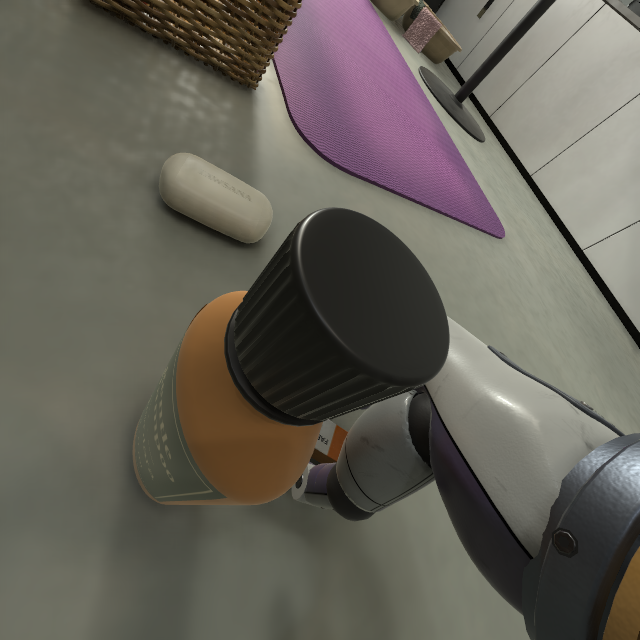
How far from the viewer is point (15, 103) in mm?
201

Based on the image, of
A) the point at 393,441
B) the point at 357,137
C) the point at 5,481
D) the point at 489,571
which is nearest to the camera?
the point at 489,571

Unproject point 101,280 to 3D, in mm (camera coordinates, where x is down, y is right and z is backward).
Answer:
(-24, -132, -181)

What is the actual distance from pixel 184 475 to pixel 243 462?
0.027 metres

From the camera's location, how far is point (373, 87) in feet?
2.189

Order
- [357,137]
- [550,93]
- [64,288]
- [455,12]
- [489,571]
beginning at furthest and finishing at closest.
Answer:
[455,12] > [550,93] > [357,137] > [64,288] > [489,571]

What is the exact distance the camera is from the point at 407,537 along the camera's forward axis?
0.217 metres

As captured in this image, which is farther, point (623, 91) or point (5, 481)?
point (623, 91)

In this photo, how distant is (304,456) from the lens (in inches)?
2.56

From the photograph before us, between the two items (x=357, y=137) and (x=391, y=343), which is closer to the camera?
(x=391, y=343)

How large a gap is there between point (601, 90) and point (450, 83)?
60.3 centimetres

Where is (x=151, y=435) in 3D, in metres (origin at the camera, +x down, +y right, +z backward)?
(0.038, -0.055, -0.098)

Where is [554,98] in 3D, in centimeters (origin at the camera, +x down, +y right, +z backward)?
(-91.7, 97.1, -124.0)

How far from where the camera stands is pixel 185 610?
137 mm

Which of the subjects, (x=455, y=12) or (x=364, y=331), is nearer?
(x=364, y=331)

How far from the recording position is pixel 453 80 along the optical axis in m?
1.560

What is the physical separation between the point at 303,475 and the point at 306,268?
0.134 m

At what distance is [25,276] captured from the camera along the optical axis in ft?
0.528

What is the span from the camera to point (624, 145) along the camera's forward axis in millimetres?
1065

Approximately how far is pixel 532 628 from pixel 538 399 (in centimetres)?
4.4

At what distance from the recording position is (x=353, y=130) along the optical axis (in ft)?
1.610

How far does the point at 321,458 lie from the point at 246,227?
0.177 m

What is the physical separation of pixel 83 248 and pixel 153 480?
15.1cm
